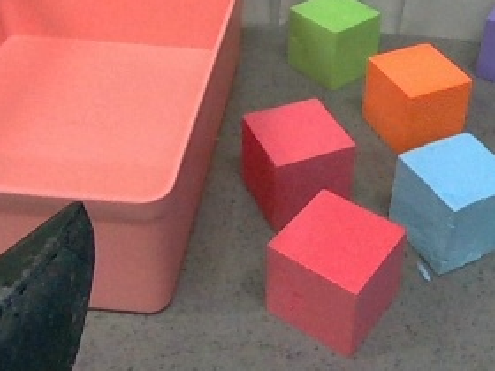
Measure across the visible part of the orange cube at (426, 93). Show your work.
Real size ≈ 9.4 cm
Edge pixels: (362, 110), (470, 83)
Size in pixels = √((470 − 362)² + (110 − 83)²) = 111 px
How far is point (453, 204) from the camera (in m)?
0.433
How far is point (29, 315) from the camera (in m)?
0.080
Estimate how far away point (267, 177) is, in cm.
46.9
